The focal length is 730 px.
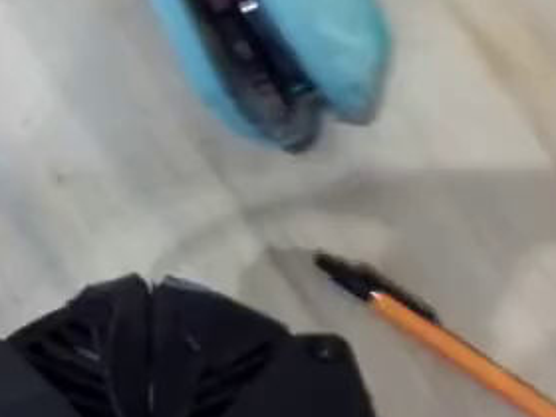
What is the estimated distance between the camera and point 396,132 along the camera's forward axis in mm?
375

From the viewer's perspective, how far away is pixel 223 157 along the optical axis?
38.3 cm

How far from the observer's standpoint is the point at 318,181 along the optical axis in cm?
37.9

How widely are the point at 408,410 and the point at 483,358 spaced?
0.05 meters

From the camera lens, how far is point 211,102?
0.968 feet

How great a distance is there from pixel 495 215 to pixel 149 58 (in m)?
0.19

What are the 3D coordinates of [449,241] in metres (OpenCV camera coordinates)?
(0.082, 0.017, 0.376)

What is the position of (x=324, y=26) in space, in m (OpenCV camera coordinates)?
(0.017, -0.069, 0.288)

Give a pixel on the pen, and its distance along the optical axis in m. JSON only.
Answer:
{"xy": [445, 344], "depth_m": 0.372}

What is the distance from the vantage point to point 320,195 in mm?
380

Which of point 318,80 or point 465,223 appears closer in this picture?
point 318,80

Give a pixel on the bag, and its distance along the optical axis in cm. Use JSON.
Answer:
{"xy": [267, 6], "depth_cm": 29.5}

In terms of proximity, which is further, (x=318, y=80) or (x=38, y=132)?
(x=38, y=132)

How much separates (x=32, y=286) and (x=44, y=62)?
12.6 cm

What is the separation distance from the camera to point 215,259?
0.39m

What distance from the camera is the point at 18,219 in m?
0.40

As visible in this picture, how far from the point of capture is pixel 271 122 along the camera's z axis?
329 millimetres

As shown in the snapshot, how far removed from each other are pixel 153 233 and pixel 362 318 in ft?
0.39
